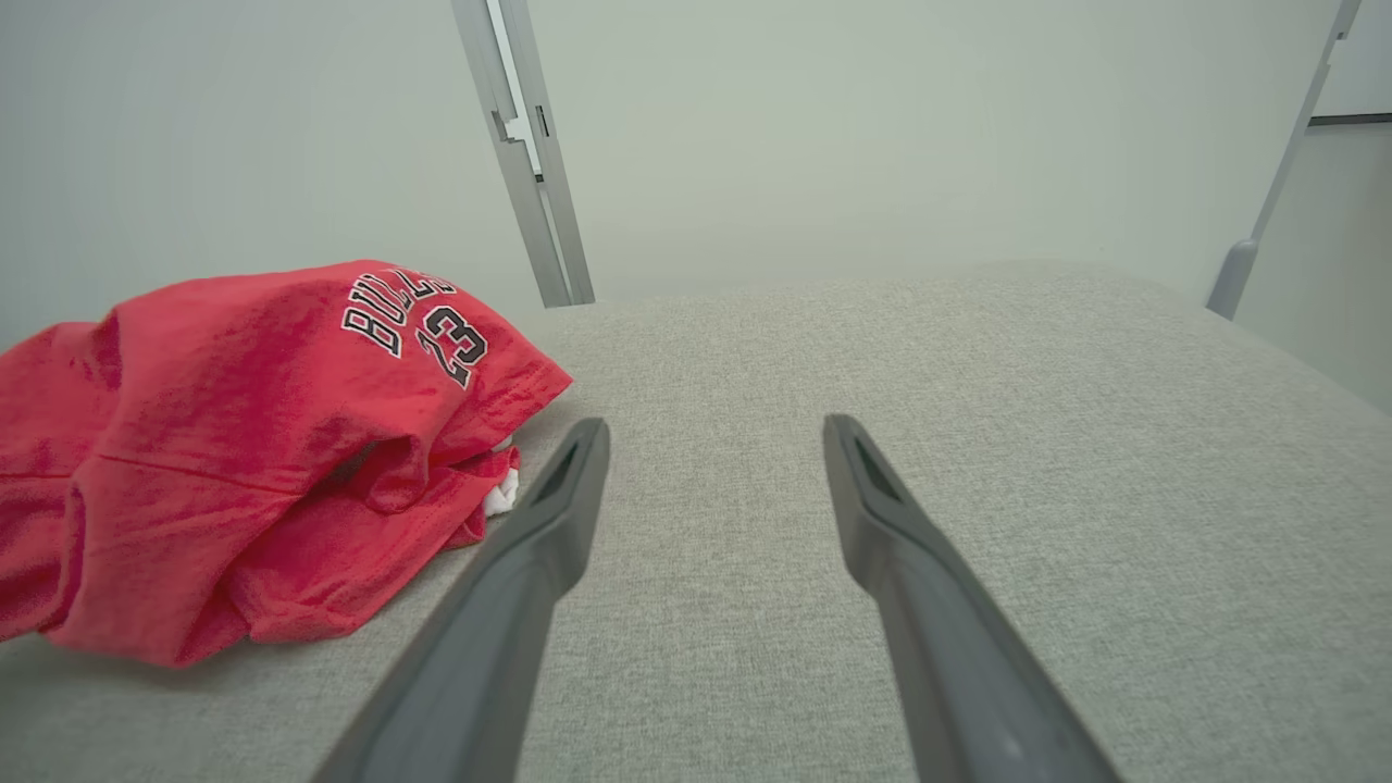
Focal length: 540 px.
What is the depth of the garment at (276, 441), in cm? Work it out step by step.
Real size ≈ 13.9 cm
Edge pixels: (257, 275), (300, 640)
Size in pixels = √((300 - 257)² + (640 - 275)²) = 368 px
Depth = focal length · real size / size in pixels = 540 · 13.9 / 368 = 20.4 cm
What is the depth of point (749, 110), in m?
0.646
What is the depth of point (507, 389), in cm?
25.3
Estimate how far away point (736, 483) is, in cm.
25.0
